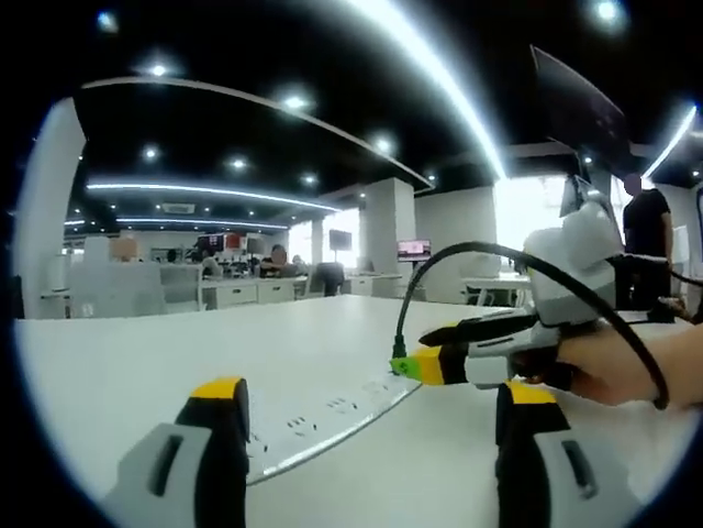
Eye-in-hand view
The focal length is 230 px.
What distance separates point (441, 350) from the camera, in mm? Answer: The camera sees point (441, 350) at a depth of 165mm.
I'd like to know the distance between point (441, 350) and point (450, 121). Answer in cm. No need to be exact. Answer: The 3D distance between point (441, 350) and point (450, 121) comes to 348cm.
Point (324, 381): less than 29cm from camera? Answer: yes
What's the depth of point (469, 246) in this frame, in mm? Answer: From where the picture was taken, point (469, 246) is about 137mm away.
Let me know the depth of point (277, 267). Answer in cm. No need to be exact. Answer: Measured from the camera, point (277, 267) is 300cm away.
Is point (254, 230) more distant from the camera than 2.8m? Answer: yes
